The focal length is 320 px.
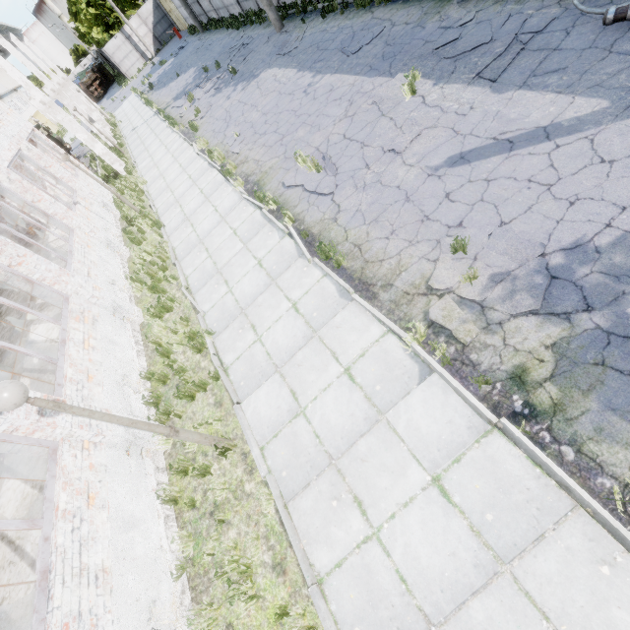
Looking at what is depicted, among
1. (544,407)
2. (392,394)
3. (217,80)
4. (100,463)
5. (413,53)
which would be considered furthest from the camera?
(217,80)

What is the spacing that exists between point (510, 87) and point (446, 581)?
8499 mm

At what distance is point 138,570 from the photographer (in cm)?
447

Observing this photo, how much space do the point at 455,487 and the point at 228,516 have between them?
11.6ft

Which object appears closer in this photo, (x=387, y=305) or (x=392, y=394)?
(x=392, y=394)

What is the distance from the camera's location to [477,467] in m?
3.76

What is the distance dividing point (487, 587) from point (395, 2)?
15985 mm

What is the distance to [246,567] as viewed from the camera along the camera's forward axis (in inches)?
174

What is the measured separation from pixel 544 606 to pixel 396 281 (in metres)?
4.33

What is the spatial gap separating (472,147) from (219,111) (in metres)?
13.8

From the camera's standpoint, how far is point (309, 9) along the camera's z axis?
51.1 feet

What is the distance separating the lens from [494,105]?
6.39 m

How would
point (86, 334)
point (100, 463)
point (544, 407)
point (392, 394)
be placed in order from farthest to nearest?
point (86, 334) > point (100, 463) > point (392, 394) > point (544, 407)

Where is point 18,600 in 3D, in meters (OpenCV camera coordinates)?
(-4.56, 4.39, 4.84)

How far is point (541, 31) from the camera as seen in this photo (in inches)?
264

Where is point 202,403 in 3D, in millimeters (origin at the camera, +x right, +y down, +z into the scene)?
(-2355, 1841, 6582)

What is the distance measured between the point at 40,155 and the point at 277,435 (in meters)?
15.7

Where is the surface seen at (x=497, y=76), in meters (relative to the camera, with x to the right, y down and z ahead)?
(3.88, -5.07, 6.70)

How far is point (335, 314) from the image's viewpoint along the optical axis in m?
5.92

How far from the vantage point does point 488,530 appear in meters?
3.45

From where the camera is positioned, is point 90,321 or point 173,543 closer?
point 173,543

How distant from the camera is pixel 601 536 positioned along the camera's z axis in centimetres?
303

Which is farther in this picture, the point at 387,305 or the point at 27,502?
the point at 27,502
